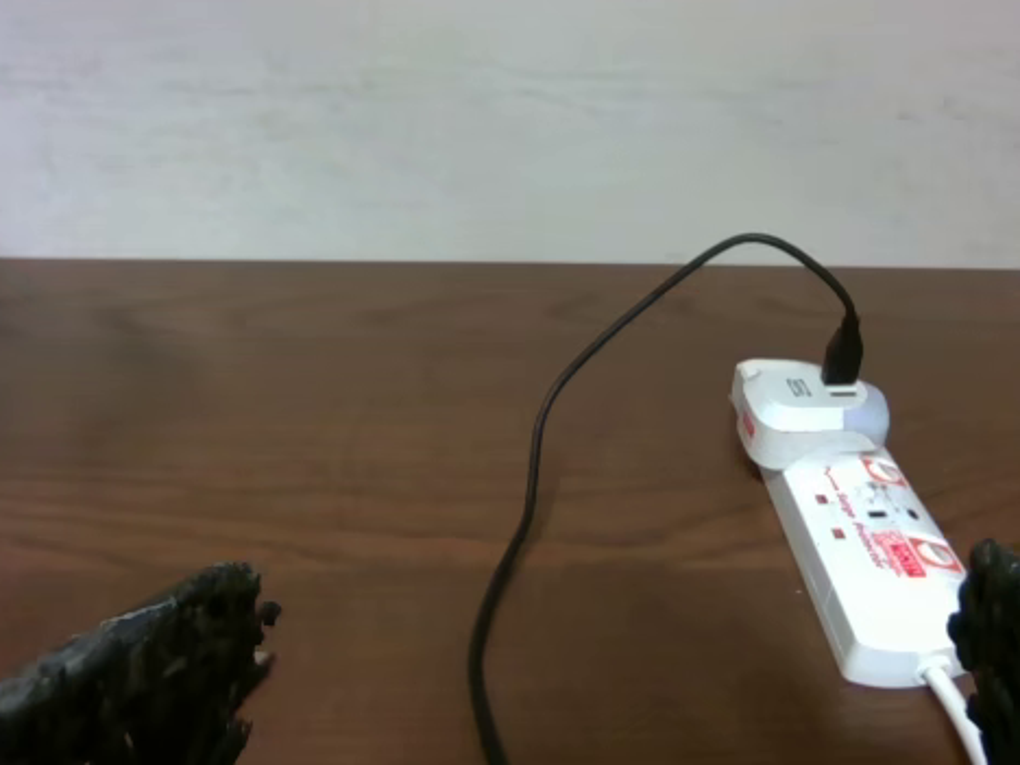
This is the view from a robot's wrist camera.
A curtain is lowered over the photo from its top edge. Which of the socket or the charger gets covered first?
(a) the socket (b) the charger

b

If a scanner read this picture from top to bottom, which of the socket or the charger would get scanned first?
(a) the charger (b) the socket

a

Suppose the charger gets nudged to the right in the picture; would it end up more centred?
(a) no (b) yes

a

